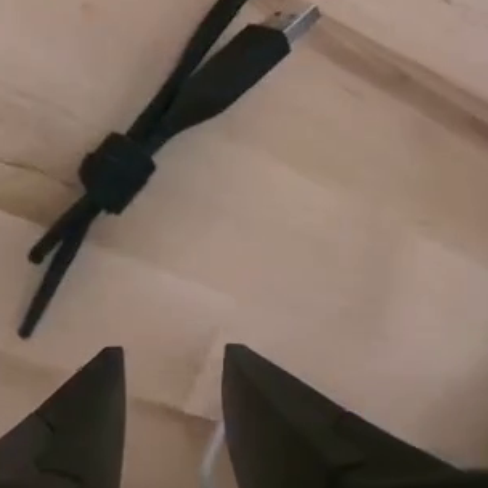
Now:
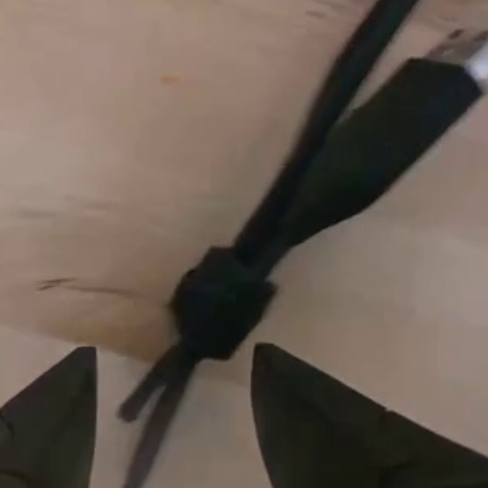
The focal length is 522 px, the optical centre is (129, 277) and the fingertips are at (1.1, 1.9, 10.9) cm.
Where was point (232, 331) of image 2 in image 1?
[125, 191]
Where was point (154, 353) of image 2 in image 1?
[52, 220]
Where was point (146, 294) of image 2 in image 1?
[51, 172]
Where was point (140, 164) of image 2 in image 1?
[59, 66]
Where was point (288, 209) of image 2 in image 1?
[167, 110]
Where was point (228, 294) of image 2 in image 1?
[125, 165]
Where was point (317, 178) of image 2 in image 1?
[187, 90]
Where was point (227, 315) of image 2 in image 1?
[120, 180]
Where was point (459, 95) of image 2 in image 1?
[279, 48]
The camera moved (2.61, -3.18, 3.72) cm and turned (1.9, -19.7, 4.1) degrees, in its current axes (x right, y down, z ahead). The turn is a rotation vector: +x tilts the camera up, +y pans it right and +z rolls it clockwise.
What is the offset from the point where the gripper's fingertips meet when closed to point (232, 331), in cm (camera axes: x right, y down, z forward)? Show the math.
In image 1: (125, 191)
Lens distortion: small
Without the rotation = (125, 191) rotated by (-1.9, 19.7, -4.1) degrees = (305, 198)
Parallax in y = 198 − 331 = -133 px
Pixels from centre = 198 − 277 = -79 px
Depth = (focal length × move down − pixels from centre × move ahead) / parallax = (522 × (-3.18) − (-79) × 3.72) / (-133) = (-1659.96 − (-293.88)) / (-133) = -1366.08 / (-133) = 10.3 cm
Right of the camera = (x − centre x) × depth / focal length = (232 − 129) × 10.3 / 522 = 2.0 cm
Down from the camera = (y − centre y) × depth / focal length = (331 − 277) × 10.3 / 522 = 1.1 cm
Offset = (right, down, depth) − fingertips = (2.0, 1.1, 10.3) − (1.1, 1.9, 10.9) = (0.9, -0.8, -0.6) cm
Between the fingers? yes
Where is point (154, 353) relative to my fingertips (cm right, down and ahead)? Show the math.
In image 1: (52, 220)
Lens distortion: small
Without the rotation = (52, 220) rotated by (-1.9, 19.7, -4.1) degrees = (230, 236)
Parallax in y = 236 − 353 = -117 px
Pixels from centre = 236 − 277 = -41 px
Depth = (focal length × move down − pixels from centre × move ahead) / parallax = (522 × (-3.18) − (-41) × 3.72) / (-117) = (-1659.96 − (-152.52)) / (-117) = -1507.44 / (-117) = 12.9 cm
Right of the camera = (x − centre x) × depth / focal length = (154 − 129) × 12.9 / 522 = 0.6 cm
Down from the camera = (y − centre y) × depth / focal length = (353 − 277) × 12.9 / 522 = 1.9 cm
Offset = (right, down, depth) − fingertips = (0.6, 1.9, 12.9) − (1.1, 1.9, 10.9) = (-0.5, 0.0, 2.0) cm
Between the fingers? no
